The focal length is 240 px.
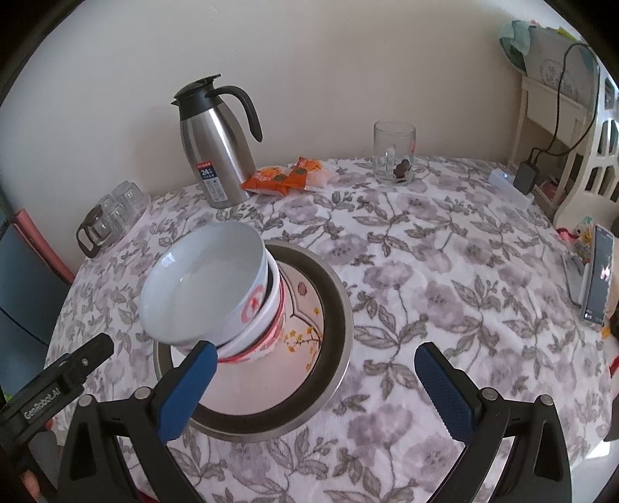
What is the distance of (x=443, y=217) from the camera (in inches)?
13.95

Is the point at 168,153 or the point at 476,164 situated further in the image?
the point at 168,153

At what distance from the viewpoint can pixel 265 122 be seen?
0.471m

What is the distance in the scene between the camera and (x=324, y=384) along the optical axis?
0.614ft

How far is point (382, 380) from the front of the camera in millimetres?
230

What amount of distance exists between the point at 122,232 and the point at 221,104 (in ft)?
1.400

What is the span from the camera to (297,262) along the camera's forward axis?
0.270 metres

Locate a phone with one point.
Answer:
(600, 275)

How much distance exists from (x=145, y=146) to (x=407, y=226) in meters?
0.703

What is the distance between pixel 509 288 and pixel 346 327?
25.8cm

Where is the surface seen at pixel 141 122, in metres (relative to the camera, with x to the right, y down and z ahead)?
(-0.468, -0.407, 0.419)

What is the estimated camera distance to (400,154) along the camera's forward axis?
0.367m

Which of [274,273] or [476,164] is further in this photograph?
[476,164]

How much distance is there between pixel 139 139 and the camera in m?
0.458

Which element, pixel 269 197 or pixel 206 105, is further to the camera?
pixel 269 197

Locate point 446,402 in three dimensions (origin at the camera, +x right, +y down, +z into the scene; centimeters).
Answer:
(5.1, 5.0, 7.1)

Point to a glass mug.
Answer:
[395, 153]

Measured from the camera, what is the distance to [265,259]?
15.2 centimetres

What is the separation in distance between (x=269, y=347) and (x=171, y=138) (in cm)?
60.9
